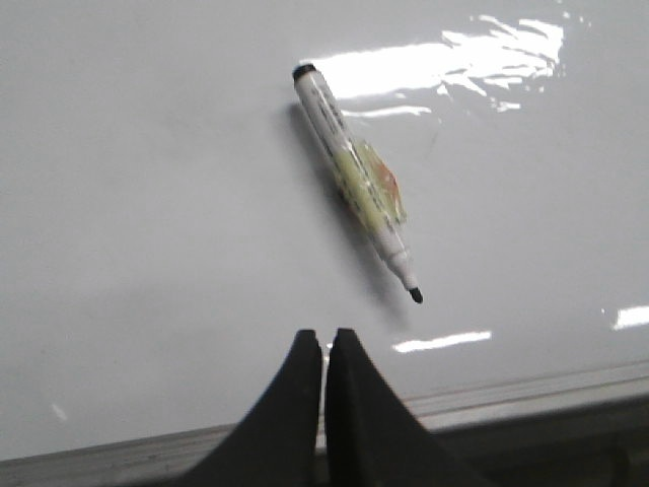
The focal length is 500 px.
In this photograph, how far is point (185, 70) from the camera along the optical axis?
0.905ft

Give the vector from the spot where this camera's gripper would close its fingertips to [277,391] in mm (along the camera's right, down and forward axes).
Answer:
(-8, -5, -32)

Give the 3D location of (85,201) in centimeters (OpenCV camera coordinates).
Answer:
(-12.2, -1.1, 25.6)

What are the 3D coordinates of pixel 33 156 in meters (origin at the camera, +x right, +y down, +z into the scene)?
(-0.149, -0.034, 0.258)

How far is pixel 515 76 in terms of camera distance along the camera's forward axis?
292mm

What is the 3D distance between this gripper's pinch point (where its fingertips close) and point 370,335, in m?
0.14

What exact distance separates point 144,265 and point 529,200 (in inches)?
8.15

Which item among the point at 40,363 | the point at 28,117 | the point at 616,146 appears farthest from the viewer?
the point at 616,146

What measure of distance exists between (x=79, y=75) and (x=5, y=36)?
4.6 cm

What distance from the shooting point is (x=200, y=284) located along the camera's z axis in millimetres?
252

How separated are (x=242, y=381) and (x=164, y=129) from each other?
13.7 centimetres

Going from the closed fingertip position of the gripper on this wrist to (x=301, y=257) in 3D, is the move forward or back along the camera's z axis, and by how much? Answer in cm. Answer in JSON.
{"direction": "forward", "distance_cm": 14.3}

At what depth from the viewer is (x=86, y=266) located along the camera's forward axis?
24.8 cm

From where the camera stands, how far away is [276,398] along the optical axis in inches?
3.25

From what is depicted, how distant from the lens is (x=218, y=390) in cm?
24.2

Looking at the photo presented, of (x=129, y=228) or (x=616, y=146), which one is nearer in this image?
(x=129, y=228)

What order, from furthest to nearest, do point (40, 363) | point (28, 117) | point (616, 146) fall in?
point (616, 146) > point (28, 117) > point (40, 363)

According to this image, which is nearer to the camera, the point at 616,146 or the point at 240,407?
the point at 240,407

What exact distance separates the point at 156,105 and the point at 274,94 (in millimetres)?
63

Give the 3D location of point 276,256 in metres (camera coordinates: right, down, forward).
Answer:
(-0.025, 0.017, 0.259)

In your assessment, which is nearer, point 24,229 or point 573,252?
point 24,229

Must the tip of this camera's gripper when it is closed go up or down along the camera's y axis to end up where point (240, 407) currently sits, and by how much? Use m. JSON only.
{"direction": "down", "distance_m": 0.055}

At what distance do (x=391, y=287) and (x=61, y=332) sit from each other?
0.16 m

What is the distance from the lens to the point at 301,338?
0.352 feet

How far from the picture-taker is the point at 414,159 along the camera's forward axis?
276 mm

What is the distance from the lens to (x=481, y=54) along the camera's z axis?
0.29 meters

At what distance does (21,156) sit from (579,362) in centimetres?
30.4
